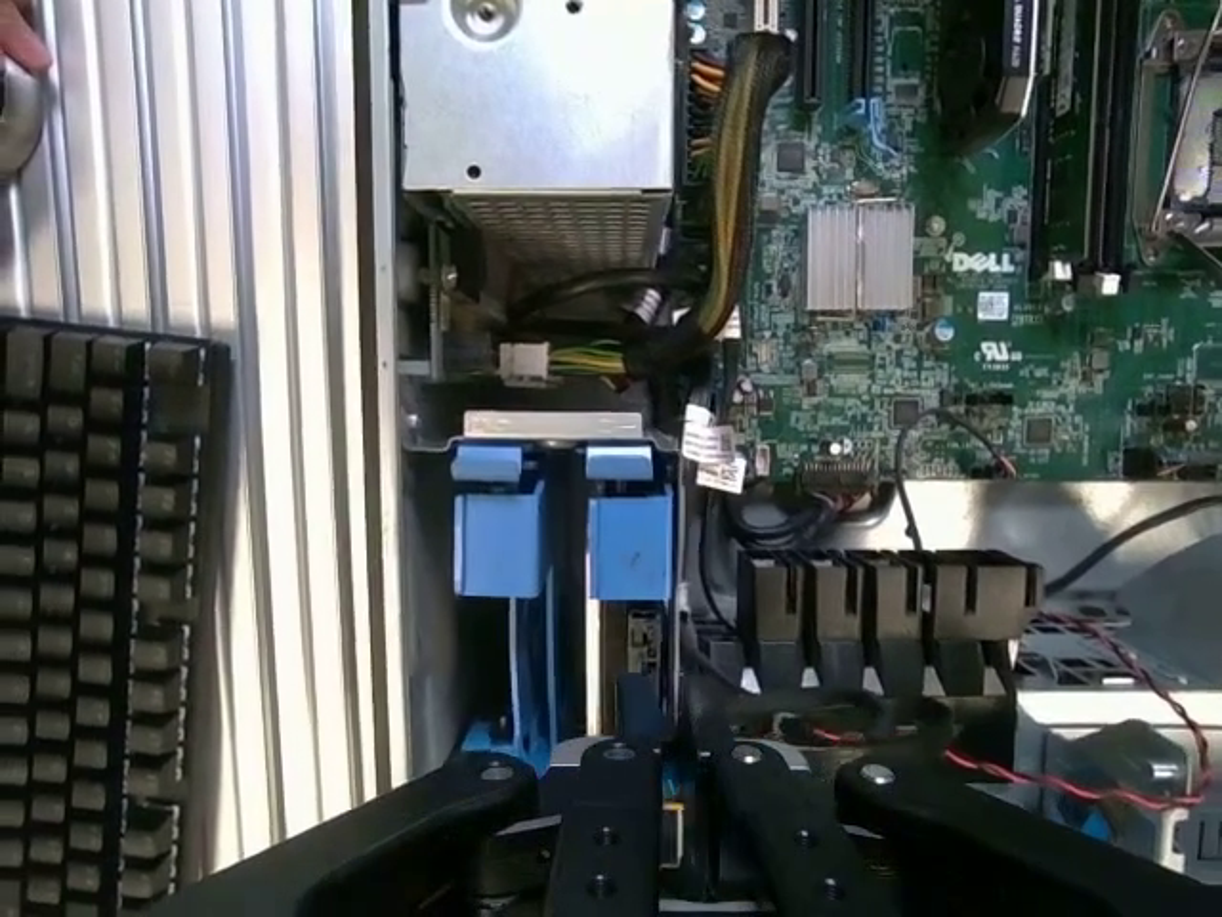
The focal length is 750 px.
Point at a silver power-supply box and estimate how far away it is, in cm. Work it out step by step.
Location: (537, 100)
Opposite edges: (405, 139), (674, 139)
Size in pixels = 674 - 405 = 269 px
Actual size ≈ 6.2 cm
Distance = focal length × actual size / size in pixels = 750 × 6.2 / 269 = 17.3 cm
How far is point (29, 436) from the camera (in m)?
0.32
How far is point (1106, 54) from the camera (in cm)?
30.1
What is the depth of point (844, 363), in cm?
32.2
